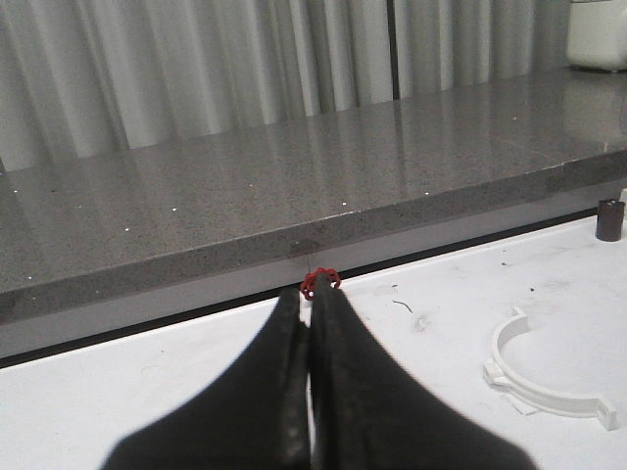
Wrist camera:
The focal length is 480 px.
the point at (553, 339) or the point at (44, 114) in front = point at (553, 339)
Euclidean distance the point at (318, 69) to the point at (533, 270) (m) = 0.77
the point at (161, 63) camera distance (m) = 1.12
the point at (120, 110) depth value (m) = 1.11
the point at (533, 270) distance to camera (m) = 0.61
